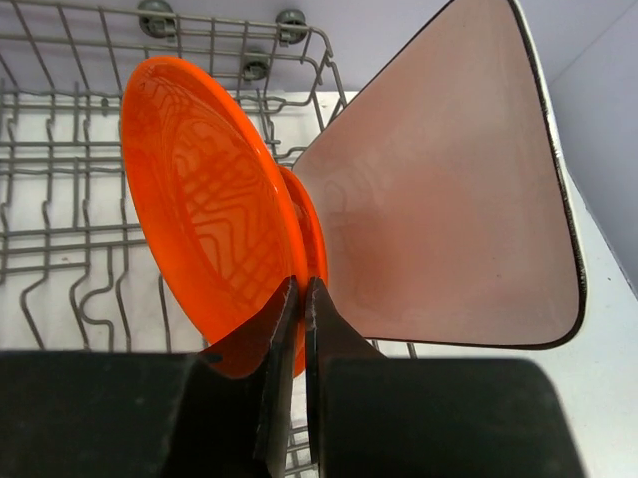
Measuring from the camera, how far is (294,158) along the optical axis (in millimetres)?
412

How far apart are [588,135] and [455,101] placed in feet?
1.573

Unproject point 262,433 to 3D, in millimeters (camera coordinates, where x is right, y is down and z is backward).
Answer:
(-9, 30, -60)

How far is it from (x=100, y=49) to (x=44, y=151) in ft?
0.338

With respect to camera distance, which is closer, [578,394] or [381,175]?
[381,175]

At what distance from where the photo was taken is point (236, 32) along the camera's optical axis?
0.361m

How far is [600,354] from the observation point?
16.55 inches

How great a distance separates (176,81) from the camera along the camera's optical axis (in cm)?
16.9

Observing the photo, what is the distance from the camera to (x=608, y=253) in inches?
19.15

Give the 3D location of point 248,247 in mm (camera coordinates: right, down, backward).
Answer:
(-37, 5, -206)

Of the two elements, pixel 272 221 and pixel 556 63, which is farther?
pixel 556 63

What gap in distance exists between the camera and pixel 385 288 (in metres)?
0.236

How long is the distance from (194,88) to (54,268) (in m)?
0.232

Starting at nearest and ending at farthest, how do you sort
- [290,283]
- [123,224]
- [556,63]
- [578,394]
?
[290,283], [123,224], [578,394], [556,63]

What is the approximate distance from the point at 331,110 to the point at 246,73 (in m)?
0.105

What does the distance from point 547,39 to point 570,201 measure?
1.544 ft

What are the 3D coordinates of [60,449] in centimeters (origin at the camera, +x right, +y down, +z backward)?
(-2.0, 1.6, -2.9)

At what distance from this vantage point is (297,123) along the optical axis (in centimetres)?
43.3

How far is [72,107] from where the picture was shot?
365 mm

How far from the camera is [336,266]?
291 mm

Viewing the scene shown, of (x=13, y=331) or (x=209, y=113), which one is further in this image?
(x=13, y=331)

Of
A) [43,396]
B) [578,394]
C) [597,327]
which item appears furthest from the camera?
[597,327]
